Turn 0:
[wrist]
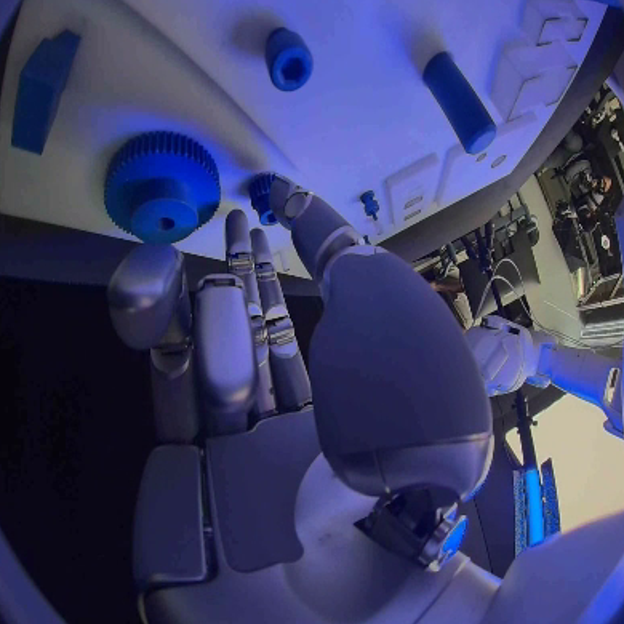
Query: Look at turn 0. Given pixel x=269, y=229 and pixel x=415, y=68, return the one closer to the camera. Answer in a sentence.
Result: That's pixel x=415, y=68.
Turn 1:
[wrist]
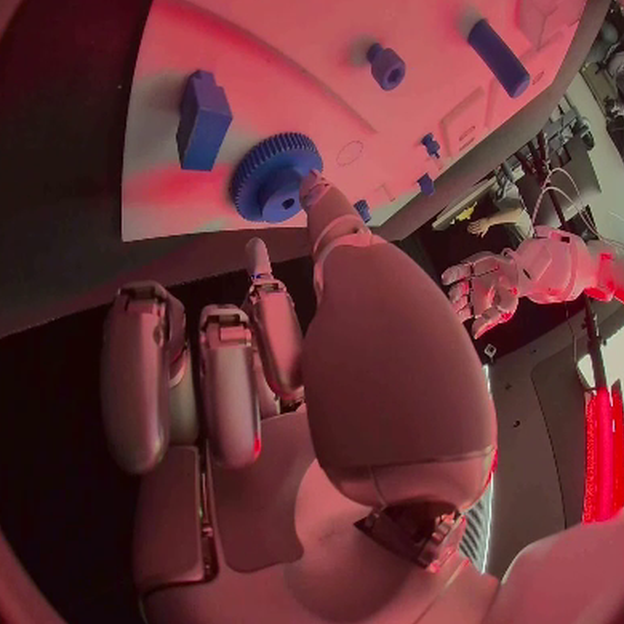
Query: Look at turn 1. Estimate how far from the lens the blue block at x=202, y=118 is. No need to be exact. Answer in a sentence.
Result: It's roughly 49 millimetres from the lens.
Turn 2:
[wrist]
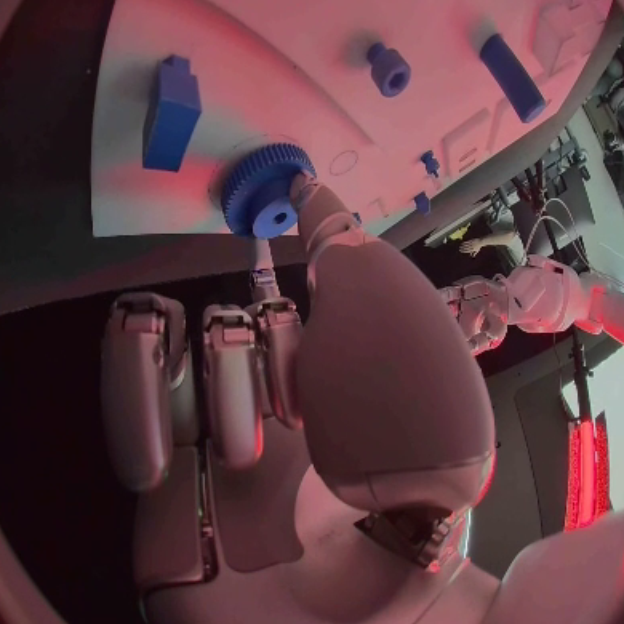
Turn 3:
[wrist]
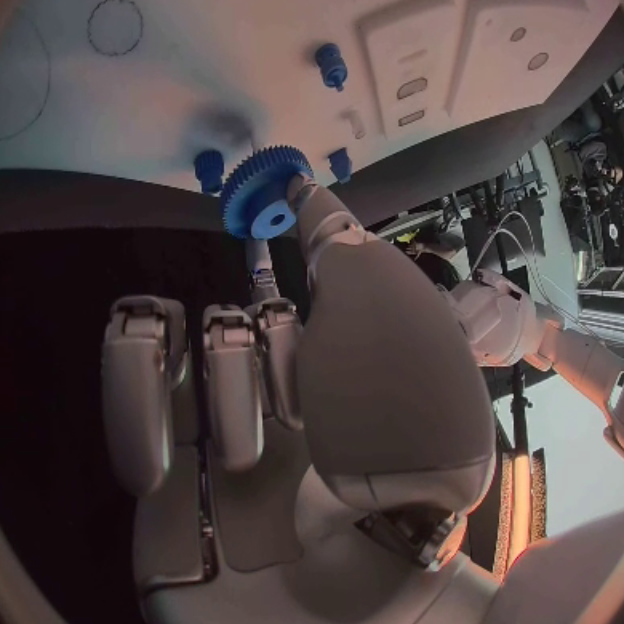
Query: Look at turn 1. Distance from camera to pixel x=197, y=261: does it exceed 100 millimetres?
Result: yes
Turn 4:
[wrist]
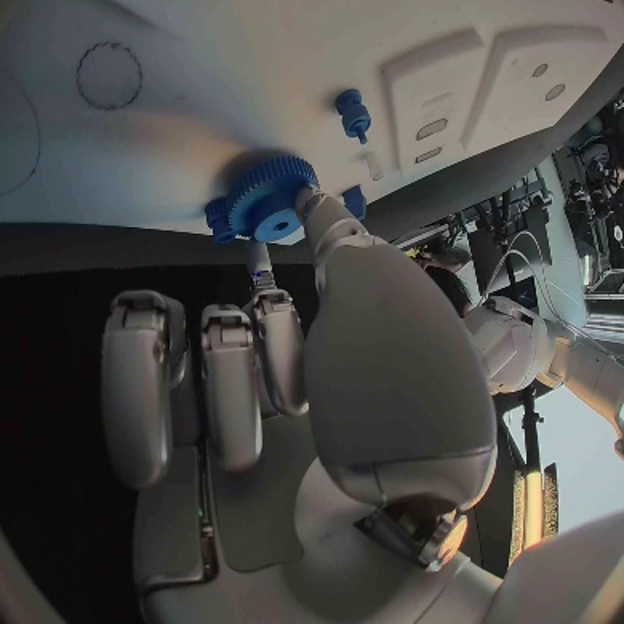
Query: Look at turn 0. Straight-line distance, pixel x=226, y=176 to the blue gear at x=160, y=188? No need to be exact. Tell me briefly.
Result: Around 42 millimetres, point to point.
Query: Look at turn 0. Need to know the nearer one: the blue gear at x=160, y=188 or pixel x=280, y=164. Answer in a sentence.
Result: The blue gear at x=160, y=188 is nearer.
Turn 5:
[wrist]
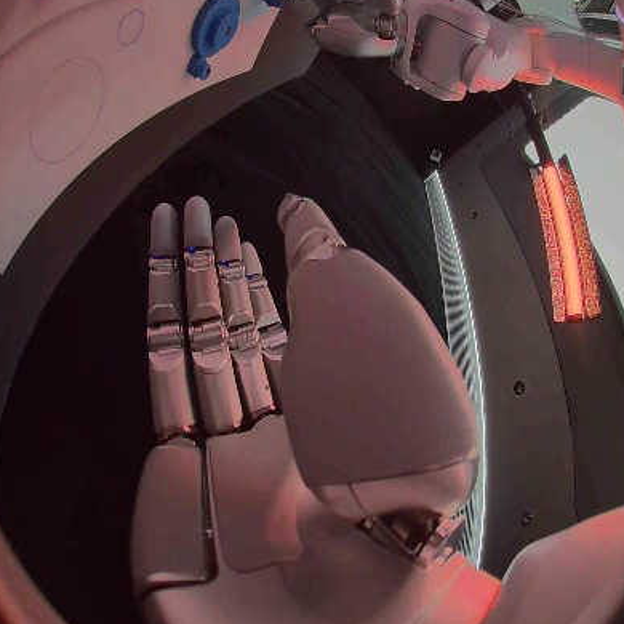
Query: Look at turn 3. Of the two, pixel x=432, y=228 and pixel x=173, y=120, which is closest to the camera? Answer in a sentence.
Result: Pixel x=173, y=120 is closer.
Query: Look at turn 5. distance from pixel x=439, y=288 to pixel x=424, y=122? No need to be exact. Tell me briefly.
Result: Approximately 1770 millimetres.
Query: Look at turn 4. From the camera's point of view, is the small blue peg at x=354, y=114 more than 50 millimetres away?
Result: yes
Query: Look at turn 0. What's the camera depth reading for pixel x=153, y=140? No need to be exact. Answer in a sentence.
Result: Pixel x=153, y=140 sits about 64 millimetres away.
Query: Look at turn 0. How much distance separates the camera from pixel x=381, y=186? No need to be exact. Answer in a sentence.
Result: It's roughly 174 millimetres from the lens.
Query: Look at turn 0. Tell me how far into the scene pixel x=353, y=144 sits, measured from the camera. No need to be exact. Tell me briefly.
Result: 109 millimetres or so.
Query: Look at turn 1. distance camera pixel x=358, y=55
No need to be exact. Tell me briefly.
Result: Looks like 62 millimetres.
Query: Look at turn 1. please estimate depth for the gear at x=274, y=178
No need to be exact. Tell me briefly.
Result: Depth: 110 millimetres.
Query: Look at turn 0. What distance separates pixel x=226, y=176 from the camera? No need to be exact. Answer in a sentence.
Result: I'd estimate 107 millimetres.
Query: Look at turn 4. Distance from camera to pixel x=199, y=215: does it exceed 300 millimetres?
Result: no
